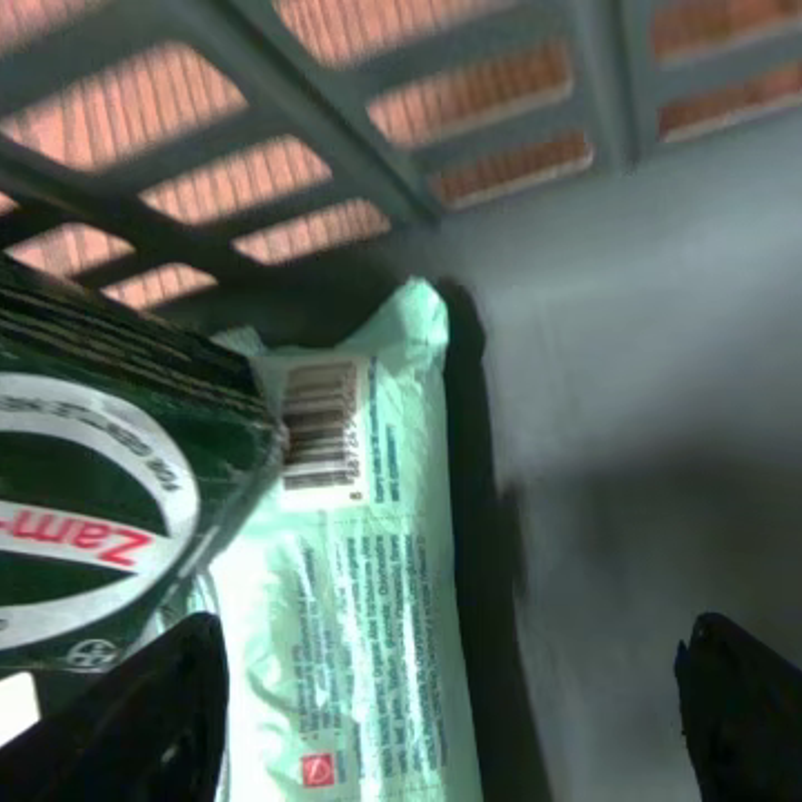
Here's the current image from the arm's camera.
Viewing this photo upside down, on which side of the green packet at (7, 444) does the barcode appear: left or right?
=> left
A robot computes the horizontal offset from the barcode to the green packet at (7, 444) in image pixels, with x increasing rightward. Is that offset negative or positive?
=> negative
